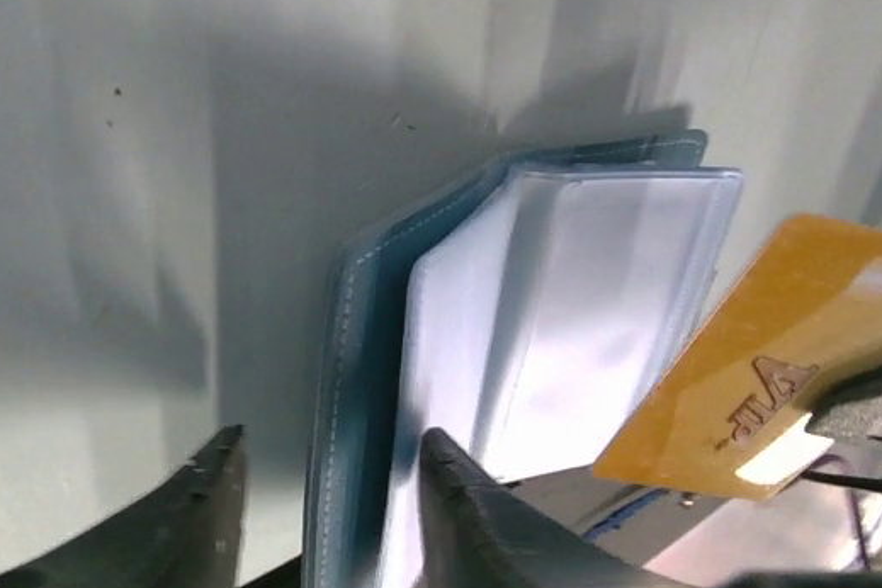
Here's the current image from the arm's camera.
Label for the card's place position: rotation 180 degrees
My fingers vs the orange card @ [804, 356]: how far apart, left to right, in millimeters? Format: JSON Use signs: + is right.
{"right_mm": 104}

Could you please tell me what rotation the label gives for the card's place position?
180 degrees

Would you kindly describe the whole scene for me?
A dark blue-green folder or wallet with stitched edges stands open on a pale surface, showing clear or whitish plastic sleeves inside. To the right is an orange card-like item with lettering on it, held by something dark at the edge of the view. Dark gripper fingers reach in from the bottom, and soft shadows fall across the surface.

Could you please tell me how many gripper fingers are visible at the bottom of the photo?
There are two dark gripper fingers visible.

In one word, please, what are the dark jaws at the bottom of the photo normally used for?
Gripping

